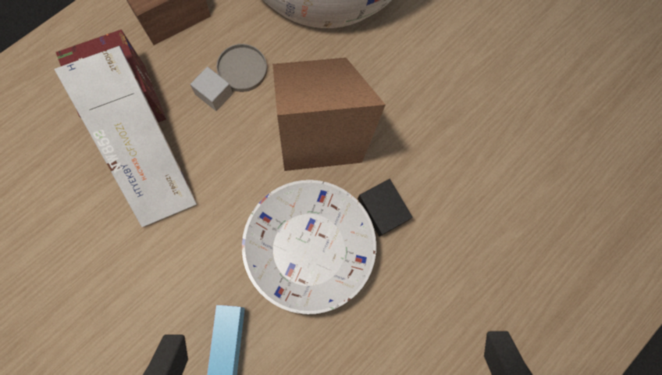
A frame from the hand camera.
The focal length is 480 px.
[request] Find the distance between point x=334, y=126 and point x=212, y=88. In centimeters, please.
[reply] 18.1 cm
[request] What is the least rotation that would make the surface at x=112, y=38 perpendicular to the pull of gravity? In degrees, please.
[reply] 0°
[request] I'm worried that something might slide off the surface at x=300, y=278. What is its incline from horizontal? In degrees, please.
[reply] 0°
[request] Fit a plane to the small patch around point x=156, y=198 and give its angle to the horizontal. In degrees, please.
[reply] 35°
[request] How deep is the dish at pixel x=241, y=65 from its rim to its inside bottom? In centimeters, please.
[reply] 0.7 cm
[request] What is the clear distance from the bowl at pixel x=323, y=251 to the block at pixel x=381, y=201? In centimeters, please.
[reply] 1.6 cm
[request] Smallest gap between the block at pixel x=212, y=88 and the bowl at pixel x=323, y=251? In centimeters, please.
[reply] 12.7 cm
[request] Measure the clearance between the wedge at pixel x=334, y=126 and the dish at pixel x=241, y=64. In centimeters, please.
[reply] 0.7 cm
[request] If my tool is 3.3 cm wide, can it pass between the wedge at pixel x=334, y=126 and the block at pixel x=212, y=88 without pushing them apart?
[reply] Yes
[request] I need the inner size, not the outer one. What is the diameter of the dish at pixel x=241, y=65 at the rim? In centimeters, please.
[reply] 5.6 cm
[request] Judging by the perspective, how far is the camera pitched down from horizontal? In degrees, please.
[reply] 75°
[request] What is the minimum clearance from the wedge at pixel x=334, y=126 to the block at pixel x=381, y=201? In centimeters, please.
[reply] 3.4 cm
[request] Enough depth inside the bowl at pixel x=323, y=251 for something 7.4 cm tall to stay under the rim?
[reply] No
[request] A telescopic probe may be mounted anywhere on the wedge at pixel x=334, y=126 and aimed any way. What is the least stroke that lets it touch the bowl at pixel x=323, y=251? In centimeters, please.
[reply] 2.4 cm
